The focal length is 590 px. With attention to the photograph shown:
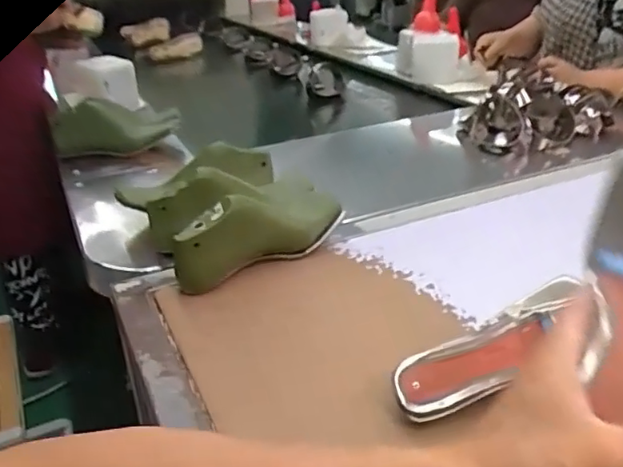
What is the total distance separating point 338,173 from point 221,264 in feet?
2.577

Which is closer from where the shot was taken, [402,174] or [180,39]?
[402,174]

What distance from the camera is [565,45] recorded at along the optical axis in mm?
1431

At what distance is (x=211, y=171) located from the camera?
783 mm

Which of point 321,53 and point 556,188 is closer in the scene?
point 556,188

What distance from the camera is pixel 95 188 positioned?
3.230 feet

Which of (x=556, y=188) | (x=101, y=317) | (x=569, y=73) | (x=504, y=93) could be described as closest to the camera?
(x=556, y=188)

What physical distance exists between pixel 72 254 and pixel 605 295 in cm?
134.7

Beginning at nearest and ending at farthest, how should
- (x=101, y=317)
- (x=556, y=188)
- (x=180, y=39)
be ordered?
(x=556, y=188)
(x=101, y=317)
(x=180, y=39)

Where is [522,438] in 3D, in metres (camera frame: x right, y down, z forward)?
(0.105, 0.102, 0.294)

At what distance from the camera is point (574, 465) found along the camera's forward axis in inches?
11.21

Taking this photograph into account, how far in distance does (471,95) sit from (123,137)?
82.8 centimetres

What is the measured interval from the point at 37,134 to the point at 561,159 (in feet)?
3.378

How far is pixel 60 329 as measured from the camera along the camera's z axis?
171.4 cm

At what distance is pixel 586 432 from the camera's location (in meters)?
0.291

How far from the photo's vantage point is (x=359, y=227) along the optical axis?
33.14 inches

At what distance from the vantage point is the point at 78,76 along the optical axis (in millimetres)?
1389

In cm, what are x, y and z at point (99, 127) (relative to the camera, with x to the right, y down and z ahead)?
(-40.1, -20.1, 111.6)

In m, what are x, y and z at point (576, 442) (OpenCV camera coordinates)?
(0.130, 0.103, 0.289)

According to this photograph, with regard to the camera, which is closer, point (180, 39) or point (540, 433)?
point (540, 433)

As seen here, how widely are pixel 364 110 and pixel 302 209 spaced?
0.855 m

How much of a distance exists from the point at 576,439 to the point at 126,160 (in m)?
0.958

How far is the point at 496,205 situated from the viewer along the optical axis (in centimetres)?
91.2
